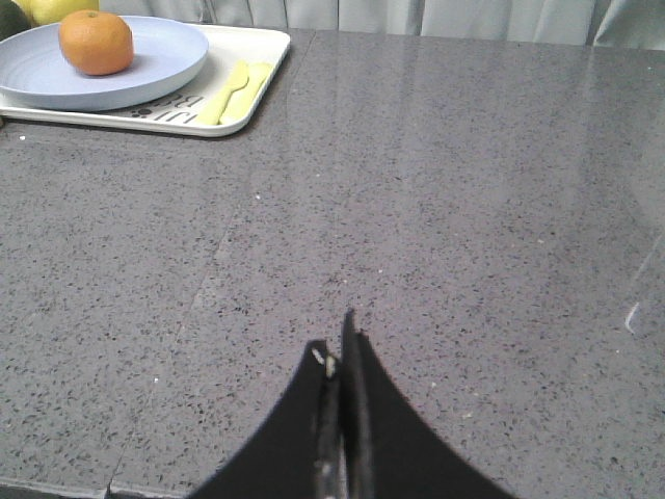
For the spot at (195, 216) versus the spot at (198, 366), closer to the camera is the spot at (198, 366).
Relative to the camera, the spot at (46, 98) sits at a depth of 0.462 meters.
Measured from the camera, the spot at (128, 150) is 0.449 meters away.
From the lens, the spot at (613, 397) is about 0.271 meters away.
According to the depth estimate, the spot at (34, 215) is 0.375 meters from the camera.
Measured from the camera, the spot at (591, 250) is 0.363 meters away.
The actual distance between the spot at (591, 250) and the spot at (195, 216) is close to 0.285 meters.
